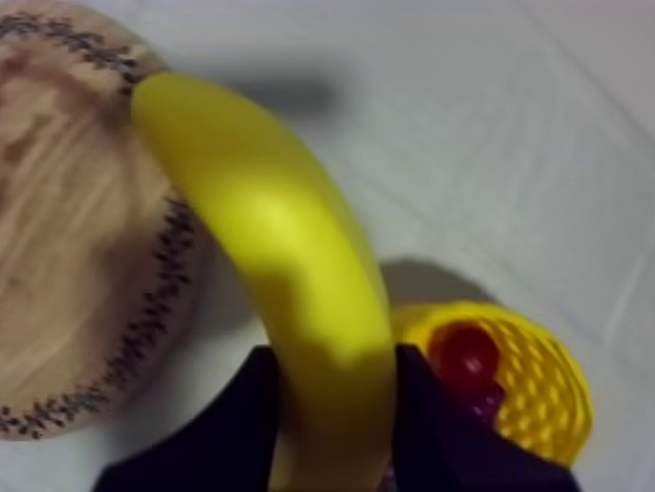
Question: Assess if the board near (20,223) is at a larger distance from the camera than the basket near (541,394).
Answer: Nope

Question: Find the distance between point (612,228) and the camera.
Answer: Point (612,228) appears at a camera distance of 41.5cm.

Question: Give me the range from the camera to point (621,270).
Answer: In camera coordinates, point (621,270) has a depth of 42.1cm.

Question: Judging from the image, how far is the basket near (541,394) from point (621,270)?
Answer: From the basket near (541,394) to point (621,270) it is 16.6cm.

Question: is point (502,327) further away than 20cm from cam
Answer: Yep

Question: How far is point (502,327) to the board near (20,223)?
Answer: The distance separating point (502,327) and the board near (20,223) is roughly 33.3cm.

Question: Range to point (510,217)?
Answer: Along the camera's viewing axis, point (510,217) is 38.6cm out.

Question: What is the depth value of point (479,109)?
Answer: The estimated depth of point (479,109) from the camera is 37.5cm.

